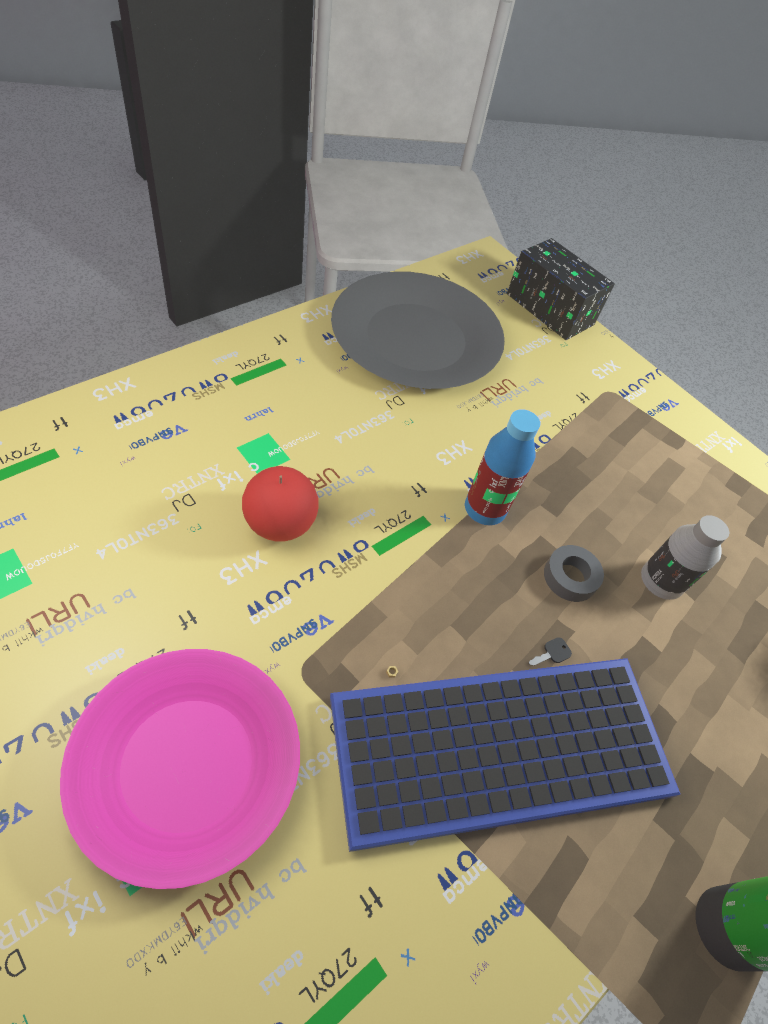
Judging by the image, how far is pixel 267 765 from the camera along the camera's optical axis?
55.6 cm

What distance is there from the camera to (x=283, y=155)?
1677mm

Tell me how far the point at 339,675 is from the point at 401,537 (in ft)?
0.57

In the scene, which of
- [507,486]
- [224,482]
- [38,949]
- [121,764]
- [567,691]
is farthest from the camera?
[224,482]

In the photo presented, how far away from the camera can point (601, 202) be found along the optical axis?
2598mm

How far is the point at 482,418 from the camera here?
0.84m

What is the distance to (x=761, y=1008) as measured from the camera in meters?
1.11

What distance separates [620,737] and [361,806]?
0.816 ft

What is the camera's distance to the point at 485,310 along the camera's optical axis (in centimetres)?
93.9

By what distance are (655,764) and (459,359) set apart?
549mm

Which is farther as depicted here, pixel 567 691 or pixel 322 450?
pixel 322 450

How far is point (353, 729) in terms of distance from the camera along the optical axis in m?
0.58

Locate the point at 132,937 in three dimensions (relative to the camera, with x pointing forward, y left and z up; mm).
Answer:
(484, 186, -315)

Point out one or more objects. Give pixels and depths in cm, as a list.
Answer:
- bottle [503, 469]: 66.6 cm

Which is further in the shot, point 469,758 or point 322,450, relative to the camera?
point 322,450

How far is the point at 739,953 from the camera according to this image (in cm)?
49.7

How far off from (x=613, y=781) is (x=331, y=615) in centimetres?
29.9

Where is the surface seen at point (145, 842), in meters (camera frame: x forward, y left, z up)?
(0.512, 0.187, -0.259)
